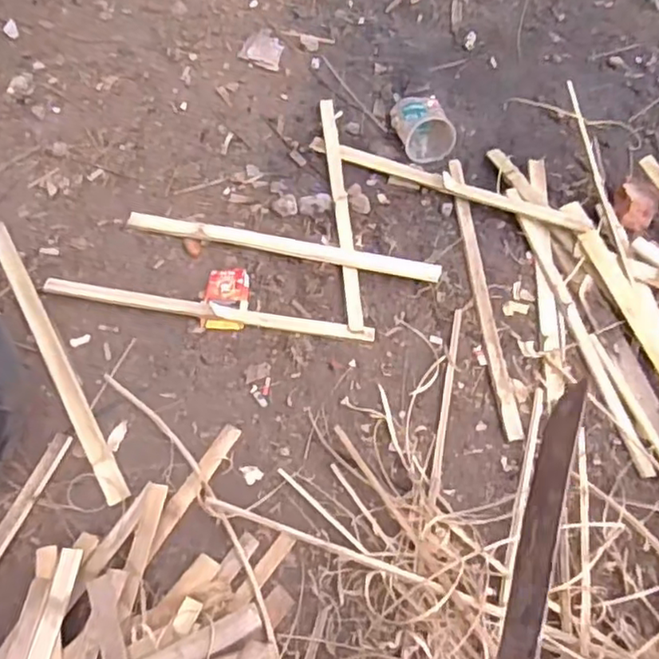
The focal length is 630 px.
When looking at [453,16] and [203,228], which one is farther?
[453,16]

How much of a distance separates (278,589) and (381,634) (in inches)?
5.28

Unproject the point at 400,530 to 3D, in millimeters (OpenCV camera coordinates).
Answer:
(89, 251, 786)

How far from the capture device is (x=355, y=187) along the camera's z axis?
110.7cm

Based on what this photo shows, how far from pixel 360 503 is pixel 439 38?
1.04 metres

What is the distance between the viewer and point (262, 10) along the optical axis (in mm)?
1414

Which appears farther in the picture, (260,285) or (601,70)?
(601,70)

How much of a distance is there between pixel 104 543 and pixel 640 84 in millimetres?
1286

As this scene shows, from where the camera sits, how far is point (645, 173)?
41.17 inches

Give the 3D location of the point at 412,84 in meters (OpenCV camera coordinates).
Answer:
(0.166, -0.494, 1.270)

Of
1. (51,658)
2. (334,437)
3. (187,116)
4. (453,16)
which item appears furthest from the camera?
(453,16)

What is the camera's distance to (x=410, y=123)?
117.1 cm

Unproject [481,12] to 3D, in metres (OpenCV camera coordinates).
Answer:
(0.342, -0.715, 1.421)

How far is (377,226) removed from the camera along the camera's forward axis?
107.8cm

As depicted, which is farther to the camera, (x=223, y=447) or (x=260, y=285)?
(x=260, y=285)

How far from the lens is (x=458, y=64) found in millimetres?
1323

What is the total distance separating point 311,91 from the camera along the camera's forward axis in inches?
49.81

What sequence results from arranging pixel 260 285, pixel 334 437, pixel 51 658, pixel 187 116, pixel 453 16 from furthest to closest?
pixel 453 16
pixel 187 116
pixel 260 285
pixel 334 437
pixel 51 658

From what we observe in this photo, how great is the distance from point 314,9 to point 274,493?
1105 mm

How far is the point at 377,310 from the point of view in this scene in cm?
97.9

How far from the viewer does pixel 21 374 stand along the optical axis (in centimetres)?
91.3

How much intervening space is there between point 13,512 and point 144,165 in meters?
0.64

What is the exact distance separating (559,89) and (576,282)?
0.49m
